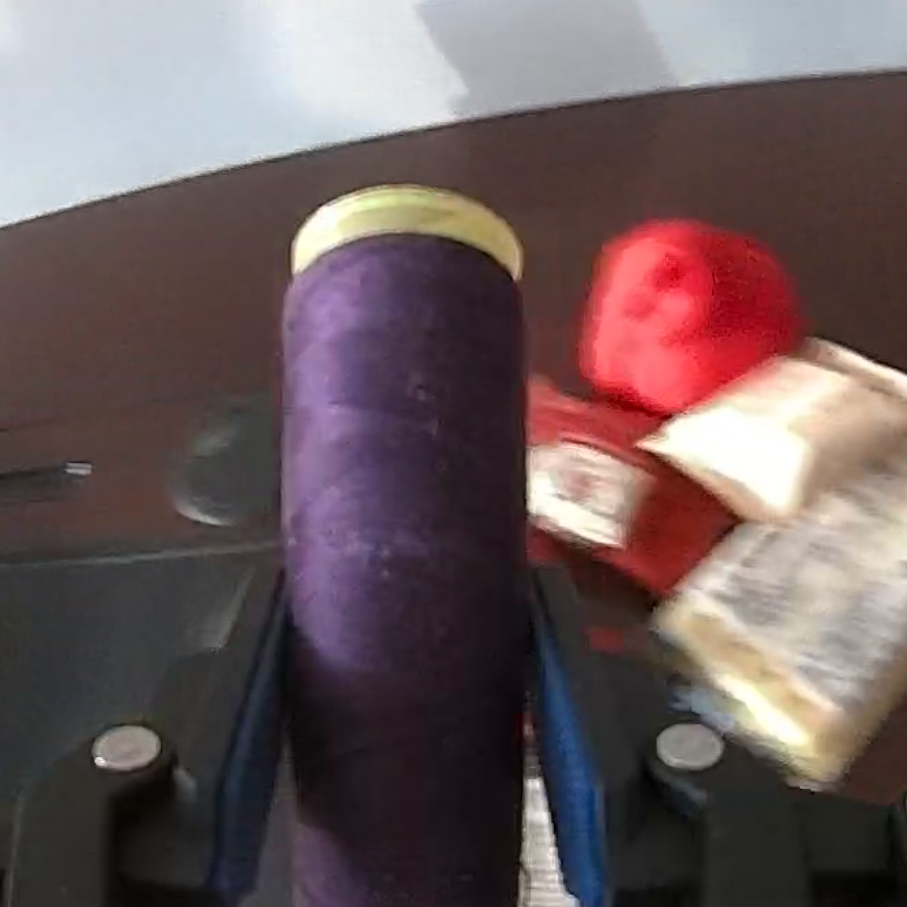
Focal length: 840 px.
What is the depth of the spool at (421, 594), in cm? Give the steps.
Physical span: about 3.0 cm
Endpoints: (289, 597), (526, 593)
Apparent span = sqrt((526 - 289)^2 + (597 - 593)^2) = 237 px
Distance from the camera = focal length * physical span / apparent span = 840 * 3.0 / 237 = 10.6 cm
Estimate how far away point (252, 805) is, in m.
0.080
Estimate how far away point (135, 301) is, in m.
0.373
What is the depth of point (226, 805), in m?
0.073
